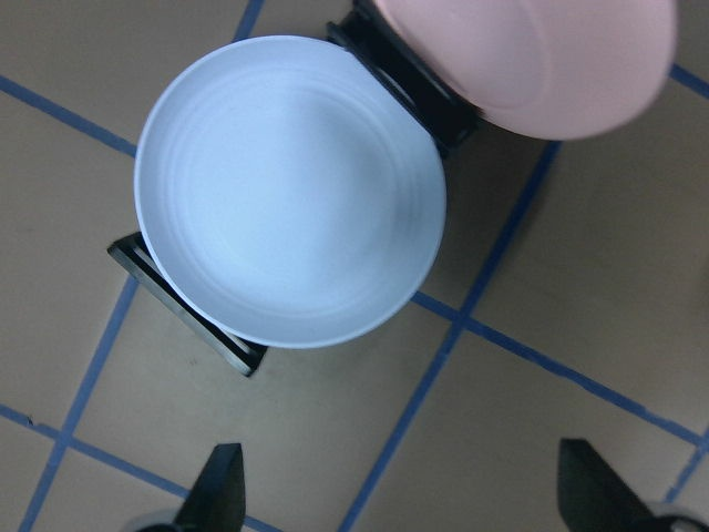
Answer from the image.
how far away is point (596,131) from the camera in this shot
27.7 cm
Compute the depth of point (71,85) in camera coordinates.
37.1 cm
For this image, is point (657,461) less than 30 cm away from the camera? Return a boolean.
false
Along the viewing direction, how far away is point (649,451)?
44.4 cm
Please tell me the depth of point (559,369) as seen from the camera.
42.7 cm
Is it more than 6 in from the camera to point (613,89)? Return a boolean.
true
